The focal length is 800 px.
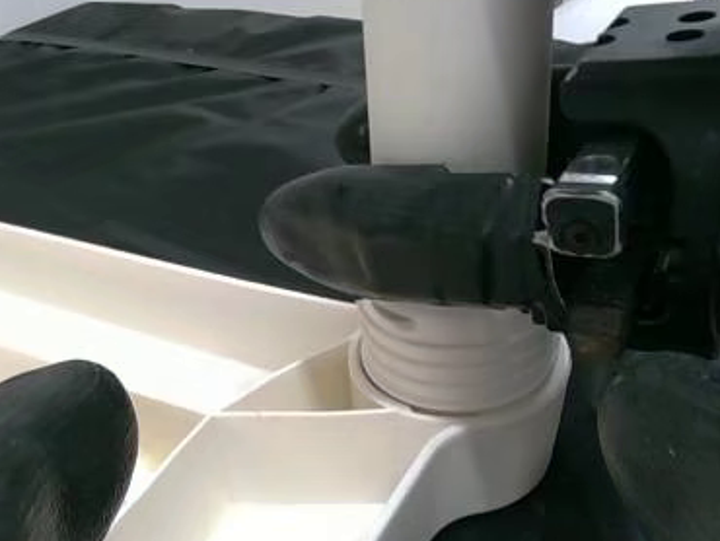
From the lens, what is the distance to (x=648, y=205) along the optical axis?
5.16 inches

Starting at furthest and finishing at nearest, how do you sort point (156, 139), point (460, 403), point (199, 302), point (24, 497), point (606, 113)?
1. point (156, 139)
2. point (199, 302)
3. point (460, 403)
4. point (606, 113)
5. point (24, 497)

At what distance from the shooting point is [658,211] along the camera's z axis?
0.434 ft

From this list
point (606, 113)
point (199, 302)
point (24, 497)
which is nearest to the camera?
point (24, 497)

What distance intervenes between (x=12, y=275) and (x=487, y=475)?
0.524 feet

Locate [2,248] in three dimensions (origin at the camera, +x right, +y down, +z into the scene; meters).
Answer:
(-0.111, -0.007, 0.241)

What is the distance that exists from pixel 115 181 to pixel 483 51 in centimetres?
26.9

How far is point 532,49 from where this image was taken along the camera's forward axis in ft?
0.482

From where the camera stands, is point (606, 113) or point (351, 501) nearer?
point (606, 113)

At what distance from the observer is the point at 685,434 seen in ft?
0.270

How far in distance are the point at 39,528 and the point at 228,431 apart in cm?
10.5

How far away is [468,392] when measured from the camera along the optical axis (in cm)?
16.7

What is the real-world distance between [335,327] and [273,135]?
0.221m

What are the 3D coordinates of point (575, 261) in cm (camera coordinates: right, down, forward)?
(3.5, -0.1, 13.1)

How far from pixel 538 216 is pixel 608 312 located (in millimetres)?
20

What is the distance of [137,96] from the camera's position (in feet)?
1.575

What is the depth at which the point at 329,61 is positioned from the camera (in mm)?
496

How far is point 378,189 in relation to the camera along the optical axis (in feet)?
0.476

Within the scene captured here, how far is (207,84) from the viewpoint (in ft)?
1.590

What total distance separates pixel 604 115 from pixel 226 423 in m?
0.097

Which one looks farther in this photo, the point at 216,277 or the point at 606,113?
the point at 216,277

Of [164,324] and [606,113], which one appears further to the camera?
[164,324]

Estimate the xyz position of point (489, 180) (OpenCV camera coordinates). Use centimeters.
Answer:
(2.2, -1.5, 13.7)
